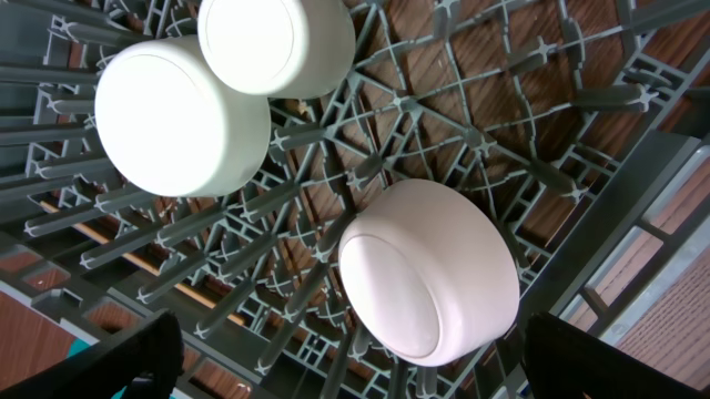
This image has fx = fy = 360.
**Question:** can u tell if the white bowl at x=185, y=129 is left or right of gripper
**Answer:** left

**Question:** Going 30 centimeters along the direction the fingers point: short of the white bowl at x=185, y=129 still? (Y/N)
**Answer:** N

